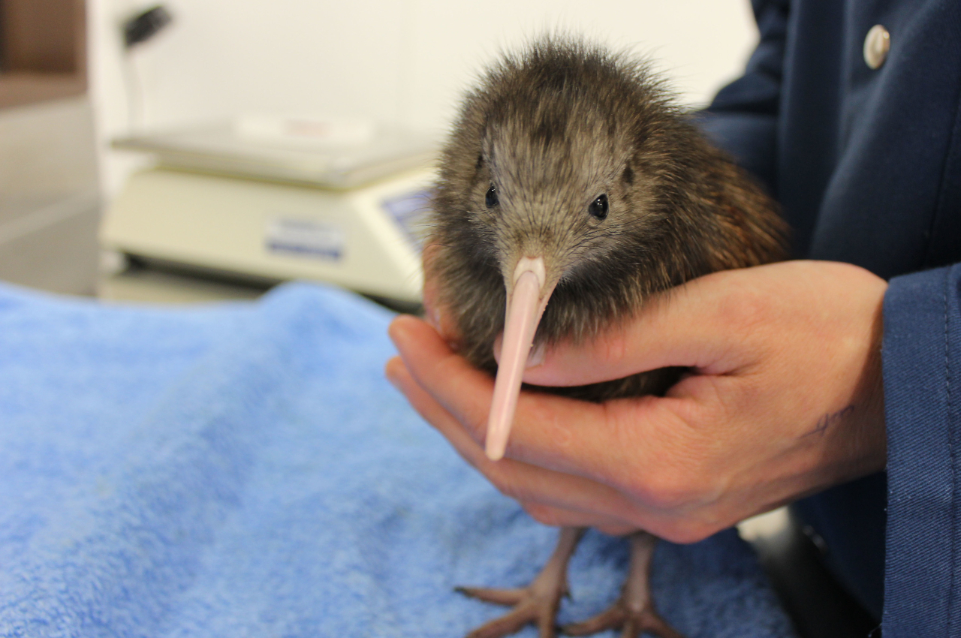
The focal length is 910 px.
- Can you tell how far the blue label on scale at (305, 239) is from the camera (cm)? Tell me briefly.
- The distance between the lens and the blue label on scale at (305, 239) is 83.4 centimetres.
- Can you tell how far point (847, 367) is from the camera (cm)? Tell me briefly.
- The distance between the lens and point (847, 367) is 40.9 centimetres.
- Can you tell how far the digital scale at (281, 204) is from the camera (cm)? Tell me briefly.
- The distance between the lens and the digital scale at (281, 204) is 83.2 centimetres.
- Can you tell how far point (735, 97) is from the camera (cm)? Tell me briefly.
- The distance between the lens and point (735, 97) is 66.5 centimetres.
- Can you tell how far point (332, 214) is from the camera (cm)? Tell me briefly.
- The distance between the lens and point (332, 214) is 82.2 centimetres.
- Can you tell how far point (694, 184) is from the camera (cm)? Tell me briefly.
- The distance between the lens and point (694, 184) is 44.0 centimetres.
